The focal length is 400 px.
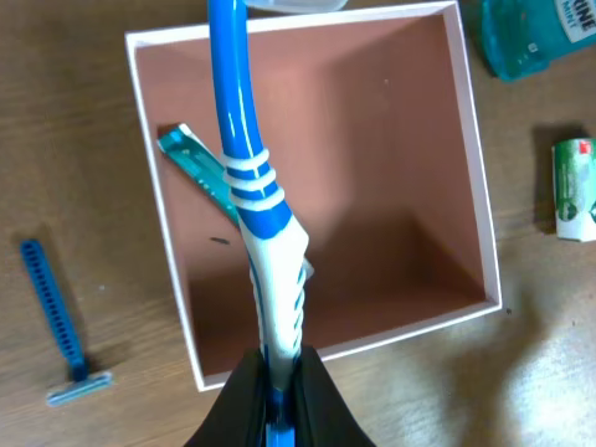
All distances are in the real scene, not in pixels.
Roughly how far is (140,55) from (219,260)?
0.150m

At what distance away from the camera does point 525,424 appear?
0.377 m

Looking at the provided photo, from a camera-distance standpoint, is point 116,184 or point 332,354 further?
point 116,184

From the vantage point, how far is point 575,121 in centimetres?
37.9

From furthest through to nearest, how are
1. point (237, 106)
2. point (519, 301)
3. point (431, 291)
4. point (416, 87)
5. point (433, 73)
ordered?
point (519, 301)
point (431, 291)
point (416, 87)
point (433, 73)
point (237, 106)

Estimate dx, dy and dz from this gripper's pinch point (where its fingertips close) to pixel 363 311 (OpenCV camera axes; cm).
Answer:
(5.2, 3.1, 20.6)

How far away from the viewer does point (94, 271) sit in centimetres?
28.5

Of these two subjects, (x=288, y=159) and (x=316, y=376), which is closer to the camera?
(x=316, y=376)

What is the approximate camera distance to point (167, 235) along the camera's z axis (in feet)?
0.687

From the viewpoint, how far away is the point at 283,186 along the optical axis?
1.034 ft

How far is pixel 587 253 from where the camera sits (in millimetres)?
387

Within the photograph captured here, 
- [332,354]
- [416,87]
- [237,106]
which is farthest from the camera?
[416,87]

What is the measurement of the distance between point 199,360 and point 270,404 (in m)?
0.168

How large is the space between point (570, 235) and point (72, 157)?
1.342 feet

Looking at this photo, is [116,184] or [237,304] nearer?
[116,184]

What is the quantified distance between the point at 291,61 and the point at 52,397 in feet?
0.938

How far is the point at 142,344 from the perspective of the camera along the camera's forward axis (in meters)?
0.294

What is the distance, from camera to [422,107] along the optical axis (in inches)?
11.46

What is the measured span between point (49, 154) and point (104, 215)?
2.22 inches

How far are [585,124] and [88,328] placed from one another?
46.2 centimetres

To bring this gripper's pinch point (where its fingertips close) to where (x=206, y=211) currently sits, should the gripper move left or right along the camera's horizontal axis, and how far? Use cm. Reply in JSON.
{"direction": "left", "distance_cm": 6.4}

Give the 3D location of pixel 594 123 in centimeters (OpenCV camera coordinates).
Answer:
(27.7, -9.4, 38.4)

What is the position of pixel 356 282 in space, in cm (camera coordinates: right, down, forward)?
(4.8, 4.8, 33.0)

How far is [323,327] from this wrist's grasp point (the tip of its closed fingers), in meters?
0.192

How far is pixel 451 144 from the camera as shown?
0.881 ft

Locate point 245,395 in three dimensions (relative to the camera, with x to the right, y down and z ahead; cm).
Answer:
(-0.9, 3.0, 6.9)

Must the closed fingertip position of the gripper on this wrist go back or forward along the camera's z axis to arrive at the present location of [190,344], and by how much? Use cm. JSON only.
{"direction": "forward", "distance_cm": 11.7}
